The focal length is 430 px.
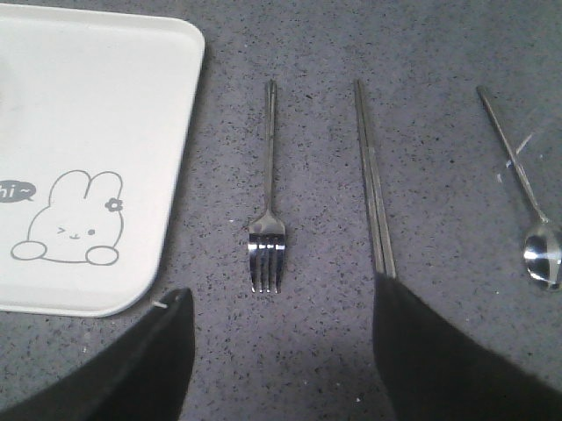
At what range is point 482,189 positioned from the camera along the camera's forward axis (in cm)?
32.5

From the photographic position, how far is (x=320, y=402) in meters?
0.247

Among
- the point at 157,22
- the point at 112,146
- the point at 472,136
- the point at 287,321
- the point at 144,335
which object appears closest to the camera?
the point at 144,335

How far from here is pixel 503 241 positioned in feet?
0.997

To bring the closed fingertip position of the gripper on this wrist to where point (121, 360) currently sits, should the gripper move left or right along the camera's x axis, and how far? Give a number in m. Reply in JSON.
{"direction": "left", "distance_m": 0.031}

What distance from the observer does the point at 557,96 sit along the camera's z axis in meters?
0.378

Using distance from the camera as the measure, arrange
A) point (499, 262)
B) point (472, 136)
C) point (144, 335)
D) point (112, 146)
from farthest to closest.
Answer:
point (472, 136) → point (112, 146) → point (499, 262) → point (144, 335)

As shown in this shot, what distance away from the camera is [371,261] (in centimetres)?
29.1

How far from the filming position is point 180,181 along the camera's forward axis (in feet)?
1.038

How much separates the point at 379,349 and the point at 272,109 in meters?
0.269

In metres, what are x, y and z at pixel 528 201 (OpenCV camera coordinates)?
(0.182, 0.001, 0.318)

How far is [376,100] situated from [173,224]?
0.647 ft

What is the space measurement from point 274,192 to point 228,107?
0.089m

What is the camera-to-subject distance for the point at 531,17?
43.4cm

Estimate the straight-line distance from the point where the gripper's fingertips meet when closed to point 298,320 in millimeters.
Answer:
159

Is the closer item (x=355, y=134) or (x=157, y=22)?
(x=355, y=134)

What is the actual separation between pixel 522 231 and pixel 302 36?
248mm

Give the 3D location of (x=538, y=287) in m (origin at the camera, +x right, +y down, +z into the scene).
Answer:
(0.172, 0.057, 0.288)

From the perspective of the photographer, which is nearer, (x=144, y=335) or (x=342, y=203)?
(x=144, y=335)

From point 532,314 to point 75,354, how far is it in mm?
281

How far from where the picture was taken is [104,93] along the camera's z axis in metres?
0.354

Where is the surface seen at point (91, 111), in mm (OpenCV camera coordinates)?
(-147, -70, 343)

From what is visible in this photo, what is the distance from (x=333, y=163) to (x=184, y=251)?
0.422 feet

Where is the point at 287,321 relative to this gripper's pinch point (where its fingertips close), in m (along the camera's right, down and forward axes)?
(0.003, 0.043, 0.152)

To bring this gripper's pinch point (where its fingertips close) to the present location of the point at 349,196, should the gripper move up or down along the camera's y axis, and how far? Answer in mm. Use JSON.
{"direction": "up", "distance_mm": 34}

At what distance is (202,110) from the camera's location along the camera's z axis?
0.352 metres

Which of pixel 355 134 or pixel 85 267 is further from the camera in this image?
pixel 355 134
